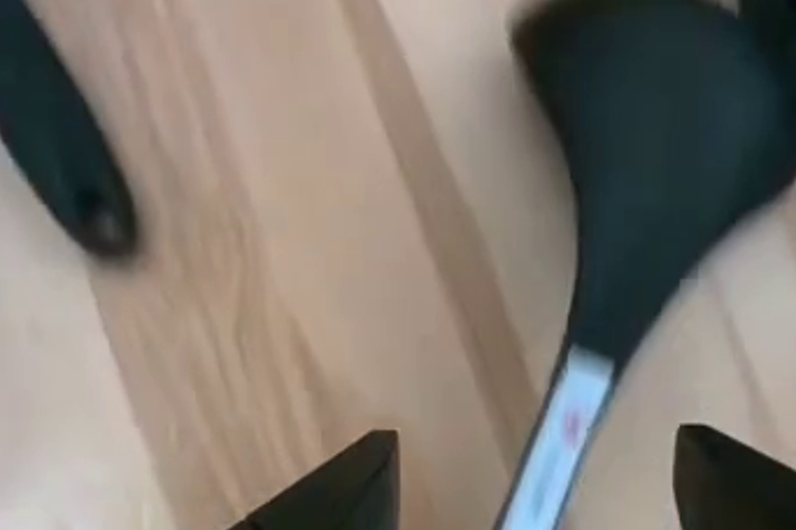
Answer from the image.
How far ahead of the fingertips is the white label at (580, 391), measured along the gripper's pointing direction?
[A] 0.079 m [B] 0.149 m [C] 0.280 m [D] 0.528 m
[A]

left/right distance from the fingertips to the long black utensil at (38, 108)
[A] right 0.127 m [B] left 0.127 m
[B]

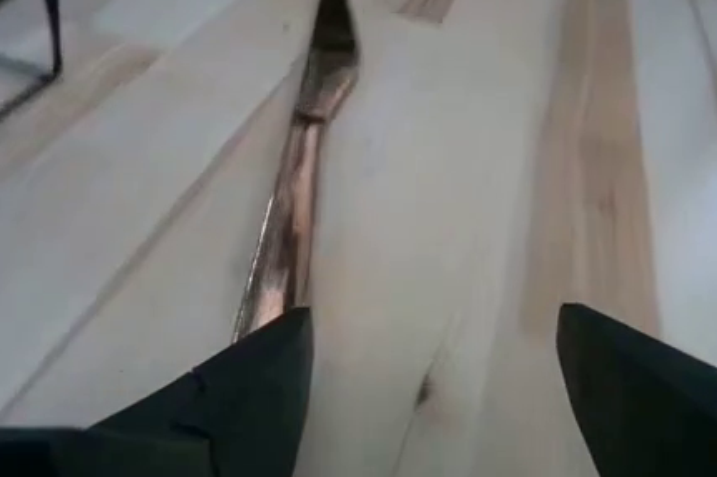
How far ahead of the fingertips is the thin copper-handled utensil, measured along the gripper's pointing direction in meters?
0.025 m.

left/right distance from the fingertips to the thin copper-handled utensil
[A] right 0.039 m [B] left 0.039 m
[B]

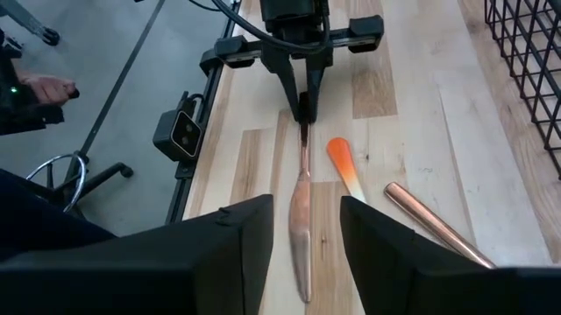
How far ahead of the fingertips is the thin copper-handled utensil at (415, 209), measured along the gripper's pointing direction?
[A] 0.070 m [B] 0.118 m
[B]

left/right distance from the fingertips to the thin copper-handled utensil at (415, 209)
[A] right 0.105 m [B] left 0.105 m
[A]

